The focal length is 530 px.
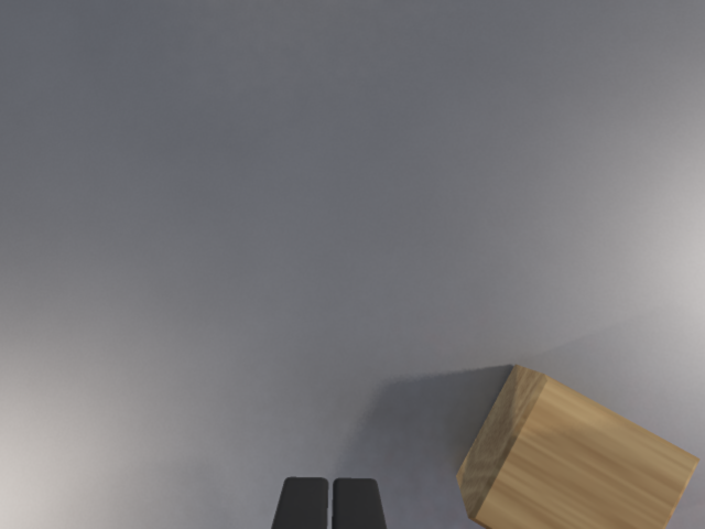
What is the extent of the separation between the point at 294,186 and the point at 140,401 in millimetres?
76

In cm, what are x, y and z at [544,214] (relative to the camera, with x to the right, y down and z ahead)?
(5.2, -1.4, 14.4)

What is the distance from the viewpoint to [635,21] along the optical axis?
0.147 meters

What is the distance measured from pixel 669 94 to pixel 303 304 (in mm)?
116

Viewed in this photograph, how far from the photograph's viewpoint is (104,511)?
0.484 ft

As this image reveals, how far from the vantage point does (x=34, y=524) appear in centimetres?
14.9

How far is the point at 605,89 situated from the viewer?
0.479ft

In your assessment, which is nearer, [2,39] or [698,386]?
[698,386]

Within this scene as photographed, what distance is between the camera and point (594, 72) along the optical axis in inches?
5.78

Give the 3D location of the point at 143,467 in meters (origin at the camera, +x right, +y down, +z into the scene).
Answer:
(-0.059, 0.057, 0.148)

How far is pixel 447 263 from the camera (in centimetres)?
14.5

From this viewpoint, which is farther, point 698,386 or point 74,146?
point 74,146

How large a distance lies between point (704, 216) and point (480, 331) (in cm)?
6.6

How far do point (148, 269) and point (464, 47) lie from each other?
0.112 metres

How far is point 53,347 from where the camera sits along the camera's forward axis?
15.5 centimetres

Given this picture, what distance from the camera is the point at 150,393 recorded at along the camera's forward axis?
0.150m
